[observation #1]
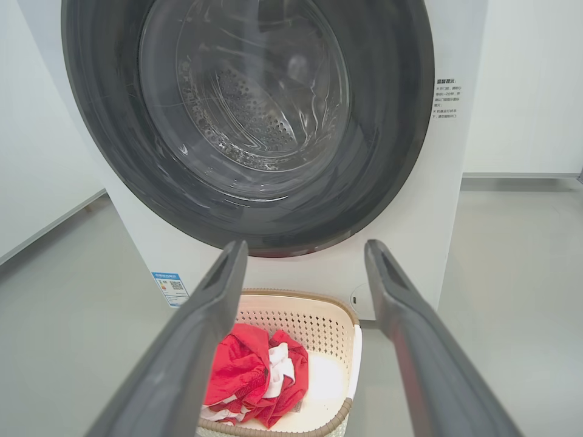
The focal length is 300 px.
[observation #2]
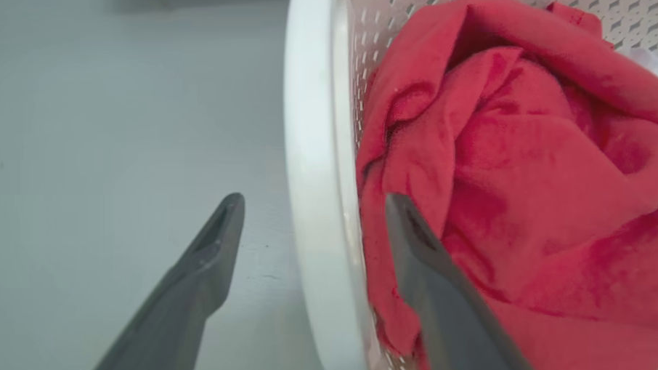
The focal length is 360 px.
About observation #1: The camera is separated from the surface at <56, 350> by 71.9 cm.
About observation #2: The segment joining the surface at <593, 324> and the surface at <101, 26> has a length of 35.5 cm.
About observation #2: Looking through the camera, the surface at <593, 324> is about 11.4 cm away.
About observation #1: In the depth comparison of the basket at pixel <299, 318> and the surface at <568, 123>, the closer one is the basket at pixel <299, 318>.
